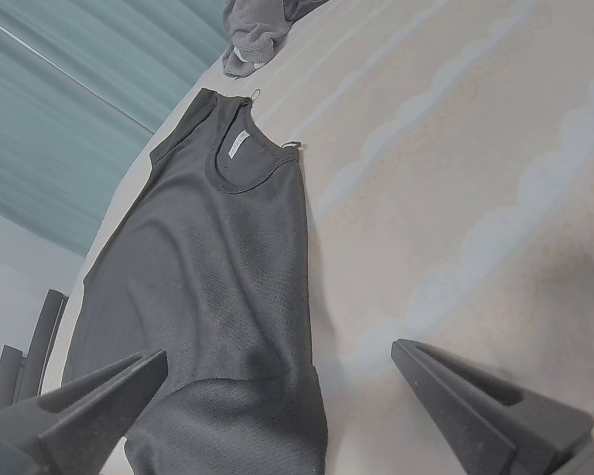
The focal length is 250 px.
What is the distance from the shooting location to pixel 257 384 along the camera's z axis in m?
0.105

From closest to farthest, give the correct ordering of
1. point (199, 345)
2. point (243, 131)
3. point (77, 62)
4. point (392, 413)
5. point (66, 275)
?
1. point (392, 413)
2. point (199, 345)
3. point (243, 131)
4. point (77, 62)
5. point (66, 275)

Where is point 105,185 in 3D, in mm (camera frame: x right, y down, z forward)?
(-1543, -415, 1645)

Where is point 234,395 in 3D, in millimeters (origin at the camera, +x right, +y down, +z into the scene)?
(-26, 71, 99)

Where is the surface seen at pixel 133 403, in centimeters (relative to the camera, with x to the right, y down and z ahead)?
(-5.1, 5.4, 6.1)

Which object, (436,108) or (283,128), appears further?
(283,128)

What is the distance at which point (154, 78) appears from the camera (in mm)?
1229

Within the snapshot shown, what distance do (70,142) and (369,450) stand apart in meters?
2.211

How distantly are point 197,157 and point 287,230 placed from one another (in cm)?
24.0

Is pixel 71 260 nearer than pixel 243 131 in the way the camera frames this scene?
No

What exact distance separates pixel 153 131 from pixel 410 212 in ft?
6.078

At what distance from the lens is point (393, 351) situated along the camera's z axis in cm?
8.1

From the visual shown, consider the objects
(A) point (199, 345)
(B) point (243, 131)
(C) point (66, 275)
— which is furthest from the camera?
(C) point (66, 275)

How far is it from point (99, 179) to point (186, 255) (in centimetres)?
207.6

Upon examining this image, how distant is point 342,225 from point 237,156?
15.5 cm

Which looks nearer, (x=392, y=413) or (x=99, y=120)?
(x=392, y=413)

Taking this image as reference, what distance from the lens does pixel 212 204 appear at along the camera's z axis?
0.705ft

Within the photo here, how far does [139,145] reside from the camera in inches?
59.16

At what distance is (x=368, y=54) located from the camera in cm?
17.3

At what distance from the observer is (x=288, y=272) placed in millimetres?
125

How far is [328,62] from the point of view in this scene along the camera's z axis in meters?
0.211

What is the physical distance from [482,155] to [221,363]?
15.8 cm

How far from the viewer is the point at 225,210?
0.194 meters
